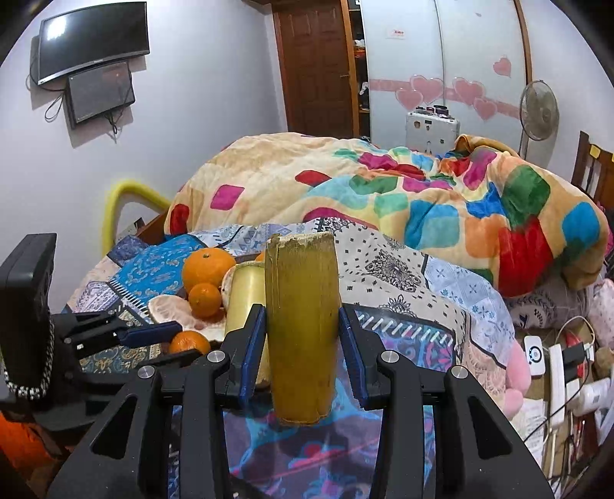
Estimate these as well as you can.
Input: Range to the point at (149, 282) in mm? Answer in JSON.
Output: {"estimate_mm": 315}
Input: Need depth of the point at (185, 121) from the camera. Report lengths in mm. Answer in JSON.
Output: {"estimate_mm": 1342}
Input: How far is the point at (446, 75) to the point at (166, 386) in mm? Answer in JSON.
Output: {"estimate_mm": 2116}
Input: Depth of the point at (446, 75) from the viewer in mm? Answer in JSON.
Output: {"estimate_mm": 1147}
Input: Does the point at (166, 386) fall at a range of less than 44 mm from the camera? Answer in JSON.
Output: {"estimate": false}
